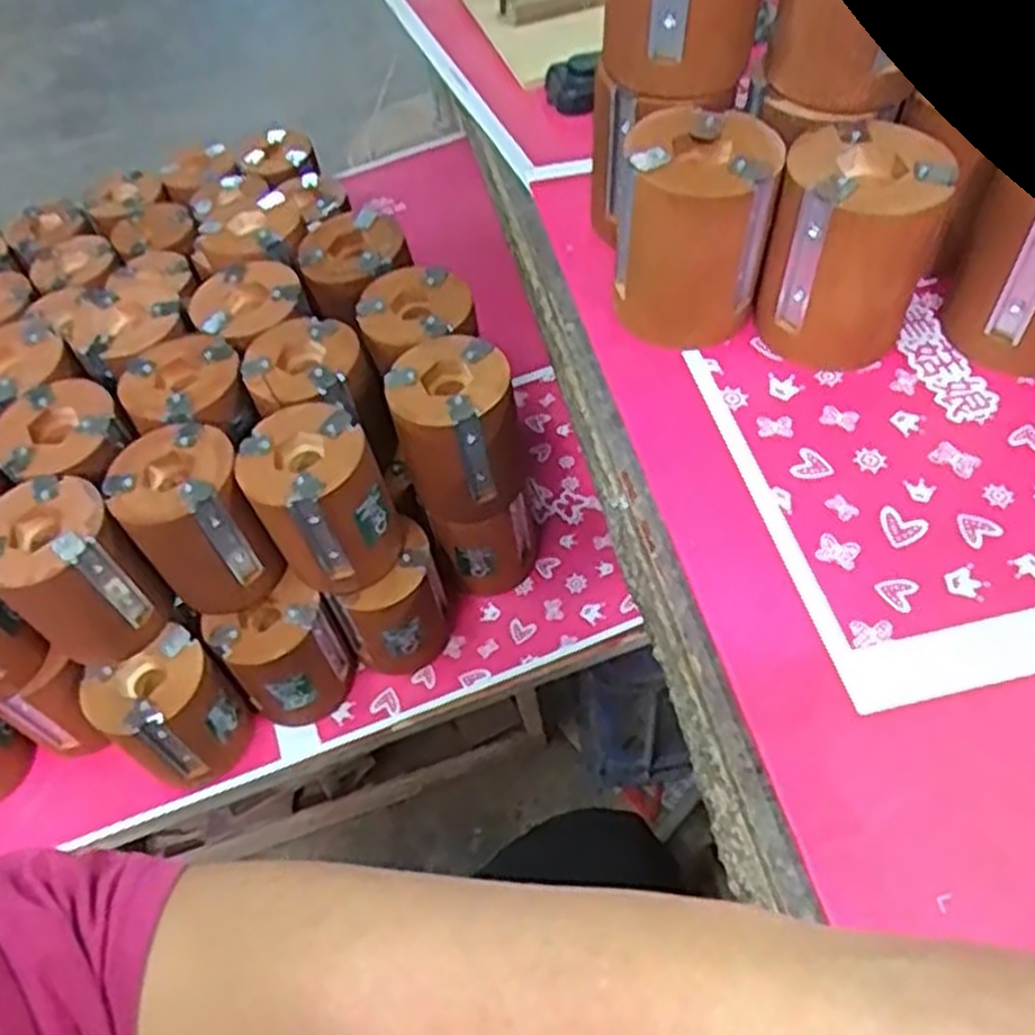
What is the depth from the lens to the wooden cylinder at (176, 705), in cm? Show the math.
Opposite edges: (129, 658), (219, 777)
Actual size across the line of sight ≈ 10.1 cm
Size in pixels = √((219 - 129)² + (777 - 658)²) = 149 px
Focal length ≈ 890 px
Depth = focal length · actual size / size in pixels = 890 · 10.1 / 149 = 60.3 cm
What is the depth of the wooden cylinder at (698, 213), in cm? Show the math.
Opposite edges: (714, 111), (667, 348)
Actual size across the line of sight ≈ 12.9 cm
Size in pixels = √((714 - 667)² + (348 - 111)²) = 242 px
Depth = focal length · actual size / size in pixels = 890 · 12.9 / 242 = 47.4 cm
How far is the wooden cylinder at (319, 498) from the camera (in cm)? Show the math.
Opposite edges: (276, 411), (372, 584)
Actual size across the line of sight ≈ 12.6 cm
Size in pixels = √((372 - 276)² + (584 - 411)²) = 198 px
Depth = focal length · actual size / size in pixels = 890 · 12.6 / 198 = 56.6 cm
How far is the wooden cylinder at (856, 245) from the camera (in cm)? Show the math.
Opposite edges: (884, 121), (830, 371)
Actual size across the line of sight ≈ 13.4 cm
Size in pixels = √((884 - 830)² + (371 - 121)²) = 256 px
Depth = focal length · actual size / size in pixels = 890 · 13.4 / 256 = 46.6 cm
